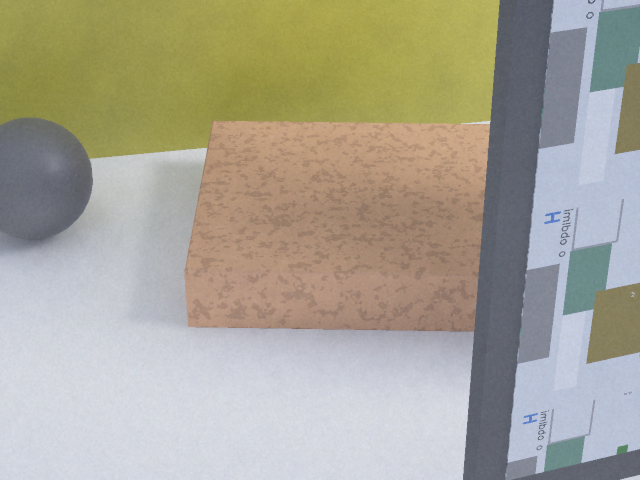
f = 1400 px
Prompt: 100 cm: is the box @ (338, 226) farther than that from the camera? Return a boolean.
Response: false

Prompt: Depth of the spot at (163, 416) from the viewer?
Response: approx. 55.5 cm

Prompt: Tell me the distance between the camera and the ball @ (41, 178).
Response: approx. 62.3 cm

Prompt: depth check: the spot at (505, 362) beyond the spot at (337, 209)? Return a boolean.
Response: false

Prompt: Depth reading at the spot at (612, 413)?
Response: approx. 38.5 cm

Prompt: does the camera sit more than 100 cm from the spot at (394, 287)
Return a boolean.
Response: false

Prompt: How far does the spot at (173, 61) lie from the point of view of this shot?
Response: approx. 69.8 cm

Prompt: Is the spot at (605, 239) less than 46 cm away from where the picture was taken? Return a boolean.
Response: true

